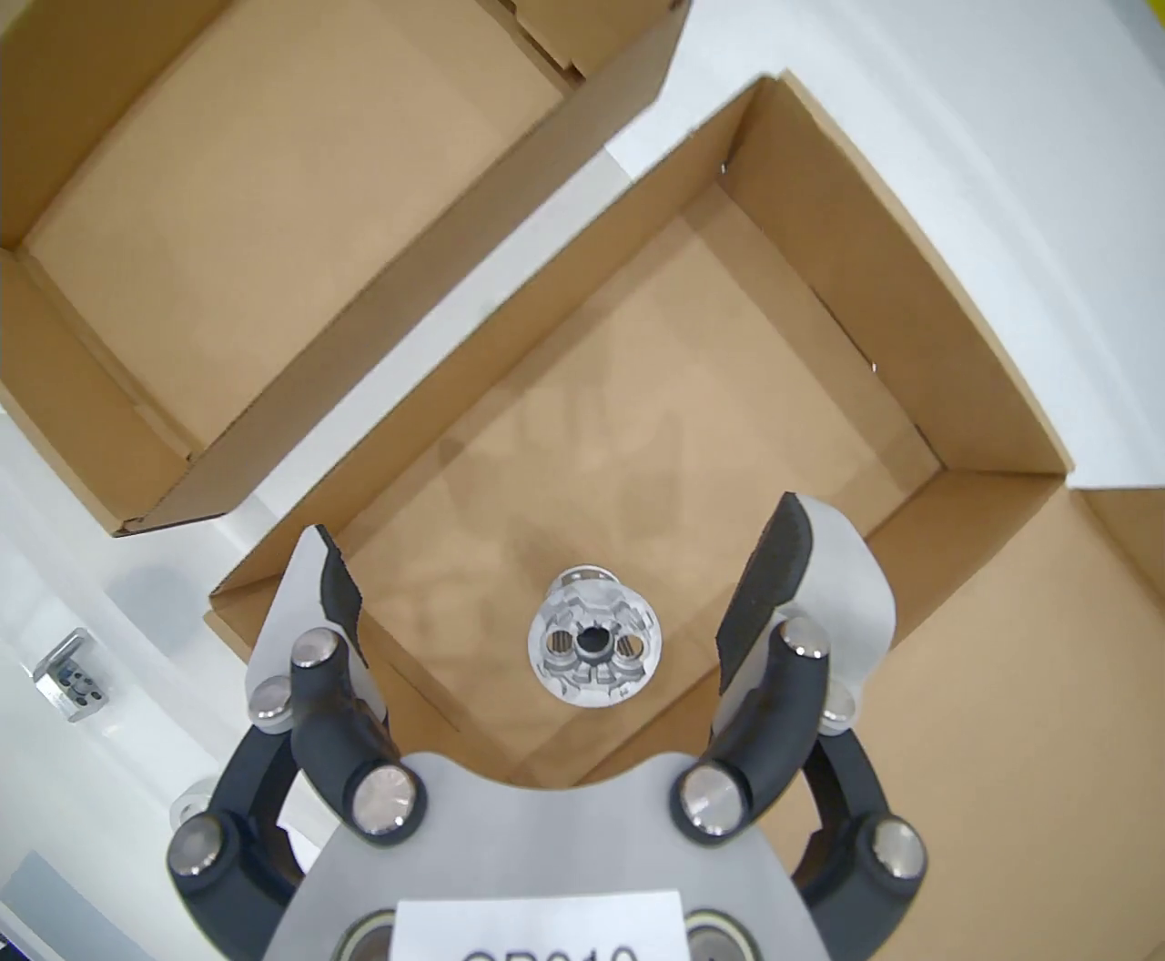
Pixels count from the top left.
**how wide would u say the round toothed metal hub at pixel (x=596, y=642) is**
5.7 cm

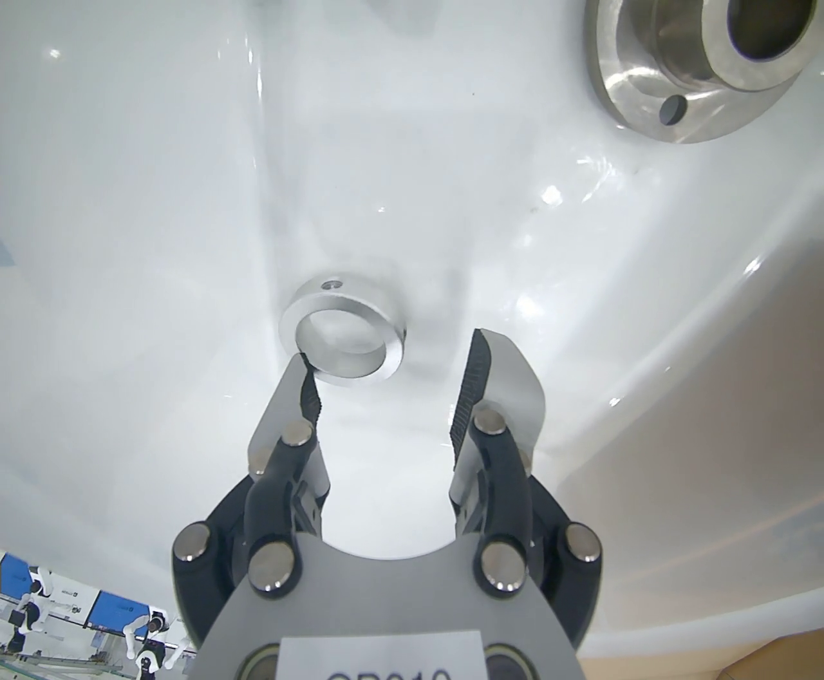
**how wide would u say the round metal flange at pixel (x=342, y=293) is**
5.3 cm

